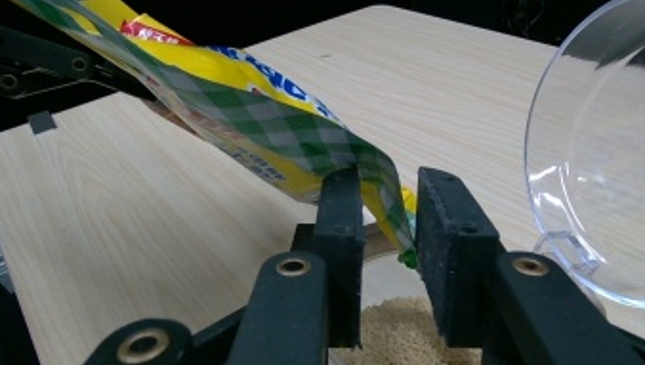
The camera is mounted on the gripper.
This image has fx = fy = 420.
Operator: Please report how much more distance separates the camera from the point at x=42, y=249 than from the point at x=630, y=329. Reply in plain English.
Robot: Estimated 90mm.
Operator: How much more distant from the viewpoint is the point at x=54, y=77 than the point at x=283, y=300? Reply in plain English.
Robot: About 99mm further away.
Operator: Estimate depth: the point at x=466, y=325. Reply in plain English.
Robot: Depth: 77mm.
